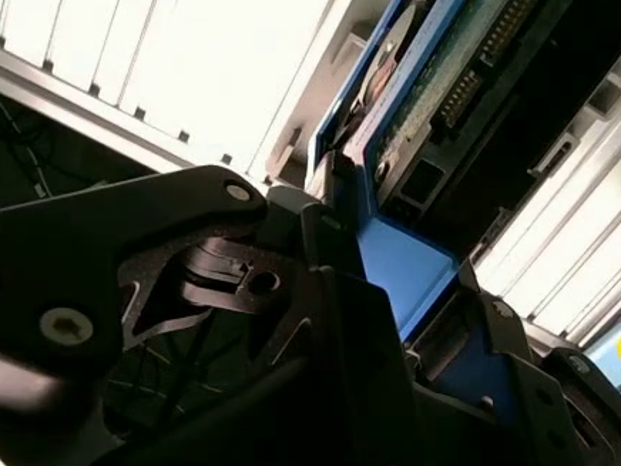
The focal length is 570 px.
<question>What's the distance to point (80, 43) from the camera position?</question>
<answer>45.9 cm</answer>
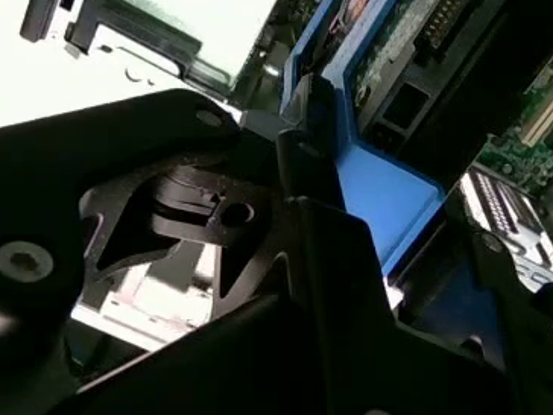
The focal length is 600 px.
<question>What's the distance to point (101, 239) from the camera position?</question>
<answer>9.7 cm</answer>
